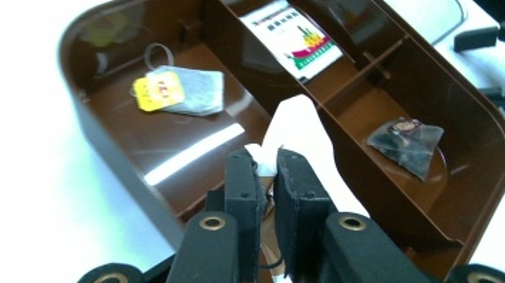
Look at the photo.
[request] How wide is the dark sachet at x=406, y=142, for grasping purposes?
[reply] I'd estimate 4.8 cm.
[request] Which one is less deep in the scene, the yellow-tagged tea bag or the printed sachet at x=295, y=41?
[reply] It's the yellow-tagged tea bag.
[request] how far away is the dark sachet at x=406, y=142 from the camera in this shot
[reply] Close to 25.2 cm.
